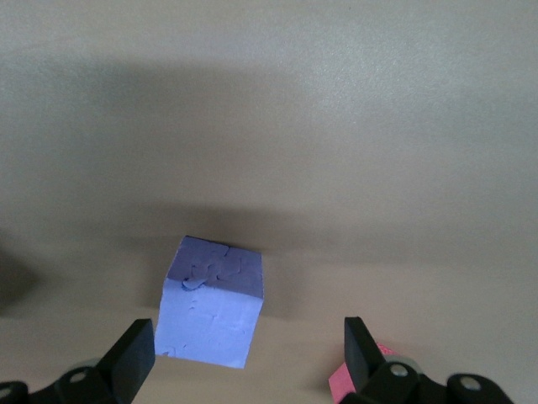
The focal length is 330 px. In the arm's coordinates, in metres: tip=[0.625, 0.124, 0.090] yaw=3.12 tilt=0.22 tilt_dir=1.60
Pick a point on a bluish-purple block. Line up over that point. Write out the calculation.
Bluish-purple block: pixel (212, 300)
Spot straight below the gripper: (253, 240)
Offset right in the picture ~ -0.025 m
Offset up in the picture ~ -0.014 m
Picture right, in the arm's axes = (cos(yaw), sin(yaw)) = (cos(3.12), sin(3.12)) = (-1.000, 0.022)
Picture up, in the arm's axes = (-sin(yaw), cos(yaw)) = (-0.022, -1.000)
Move = offset right * picture right + offset up * picture up = -0.025 * (-1.000, 0.022) + (-0.014) * (-0.022, -1.000) = (0.025, 0.013) m
Goal = tip + move = (0.625, 0.124) + (0.025, 0.013) = (0.650, 0.137) m
Distance to move = sqrt(0.025**2 + 0.013**2) = 0.028 m
Lined up to begin with (within 0.02 m)? 0.028 >= 0.02, so no
